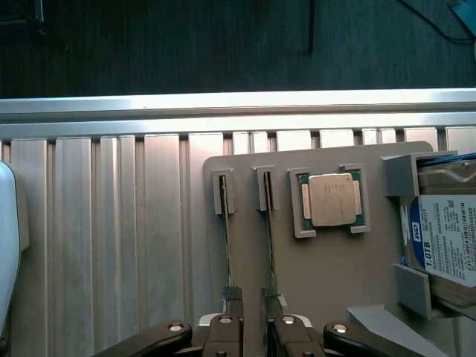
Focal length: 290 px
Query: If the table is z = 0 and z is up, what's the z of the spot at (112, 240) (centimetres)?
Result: 0.0 cm
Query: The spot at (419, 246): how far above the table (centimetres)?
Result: 3.7 cm
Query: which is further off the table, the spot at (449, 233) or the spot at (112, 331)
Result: the spot at (449, 233)
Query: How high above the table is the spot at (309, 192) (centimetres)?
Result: 2.2 cm
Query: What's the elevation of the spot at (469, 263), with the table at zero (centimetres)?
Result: 8.4 cm
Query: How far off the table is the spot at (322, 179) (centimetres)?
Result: 2.3 cm
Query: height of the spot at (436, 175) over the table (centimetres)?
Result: 6.3 cm
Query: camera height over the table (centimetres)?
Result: 26.5 cm
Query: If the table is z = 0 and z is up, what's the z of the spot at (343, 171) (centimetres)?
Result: 1.6 cm
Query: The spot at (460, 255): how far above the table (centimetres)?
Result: 7.7 cm
